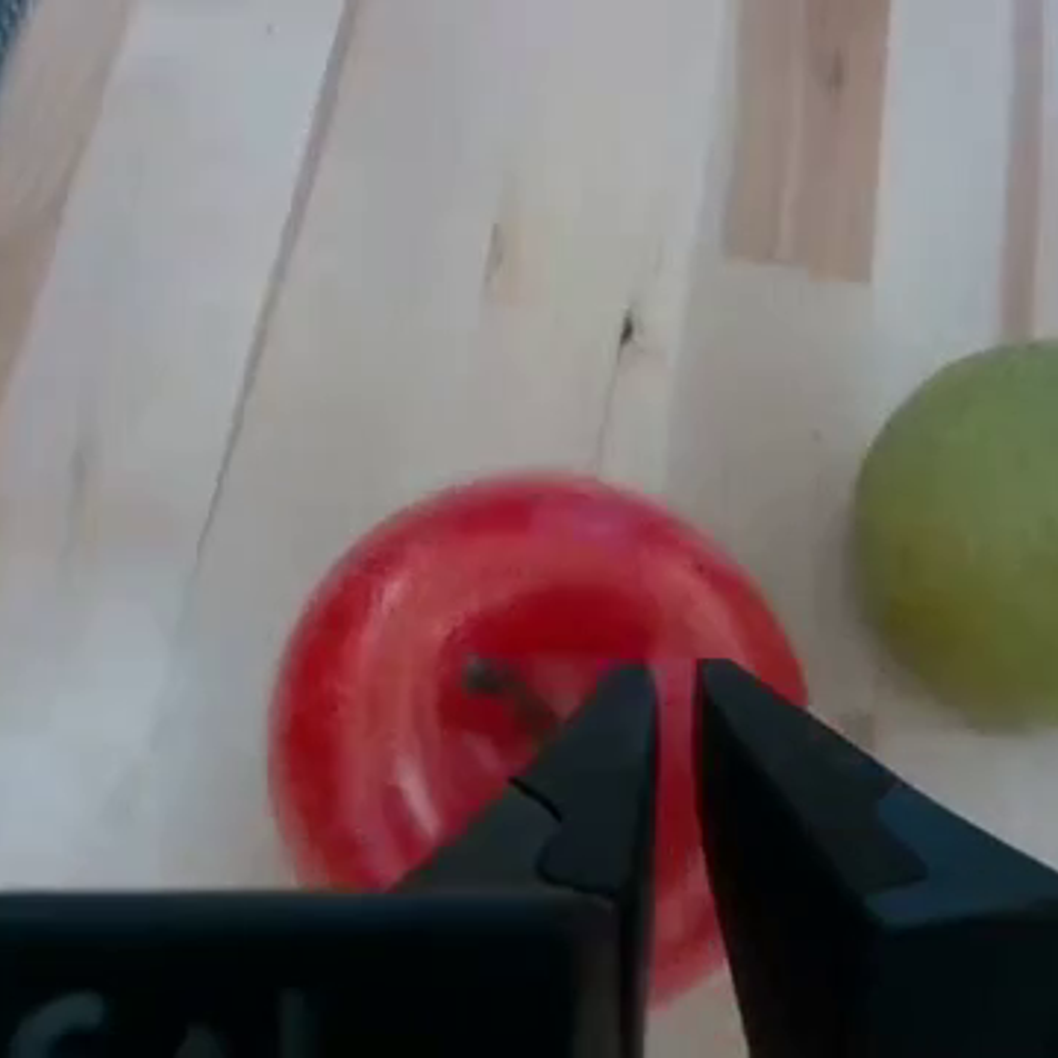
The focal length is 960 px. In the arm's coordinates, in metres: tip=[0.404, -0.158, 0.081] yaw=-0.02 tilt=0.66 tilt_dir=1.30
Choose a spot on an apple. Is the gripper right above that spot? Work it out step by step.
Apple: pixel (530, 583)
Going straight down, the gripper lands at: (552, 755)
Gap right in the picture ≈ -0.014 m
Gap up in the picture ≈ 0.018 m
Picture right, in the arm's axes = (cos(yaw), sin(yaw)) = (cos(-0.02), sin(-0.02)) = (1.000, -0.020)
Picture up, in the arm's axes = (-sin(yaw), cos(yaw)) = (0.020, 1.000)
Move = gap right * picture right + gap up * picture up = -0.014 * (1.000, -0.020) + 0.018 * (0.020, 1.000) = (-0.014, 0.018) m
Target = tip + move = (0.404, -0.158) + (-0.014, 0.018) = (0.390, -0.140) m
Distance to move = sqrt((-0.014)^2 + 0.018^2) = 0.023 m
Lined up (within 0.02 m)? 0.023 >= 0.02, so no
